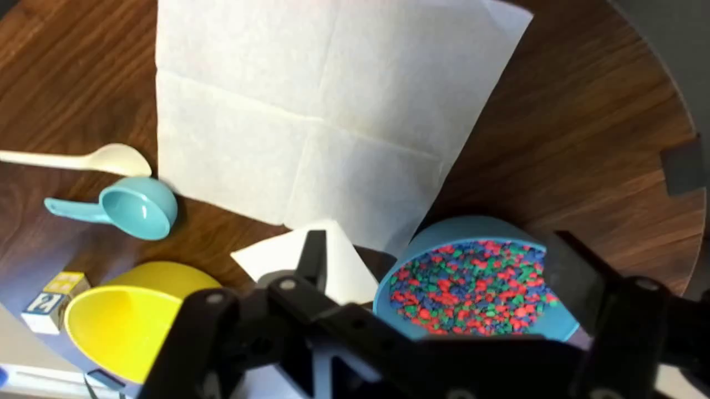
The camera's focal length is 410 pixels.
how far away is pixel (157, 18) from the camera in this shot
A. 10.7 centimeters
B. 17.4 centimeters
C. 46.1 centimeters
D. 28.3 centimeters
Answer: D.
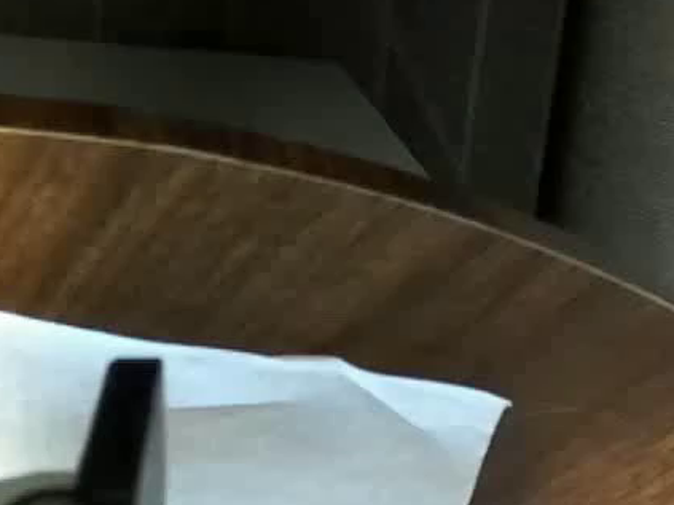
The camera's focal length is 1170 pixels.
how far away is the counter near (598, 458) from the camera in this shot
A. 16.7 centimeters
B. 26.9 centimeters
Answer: B.
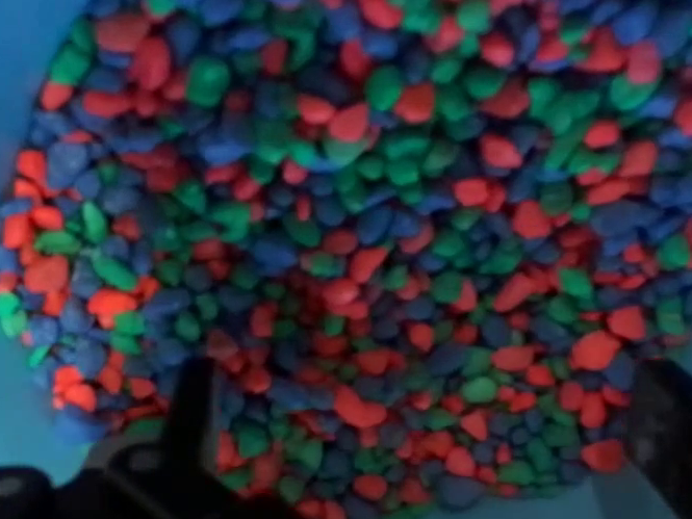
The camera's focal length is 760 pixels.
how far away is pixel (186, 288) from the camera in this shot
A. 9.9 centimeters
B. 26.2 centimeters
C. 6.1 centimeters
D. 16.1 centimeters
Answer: D.
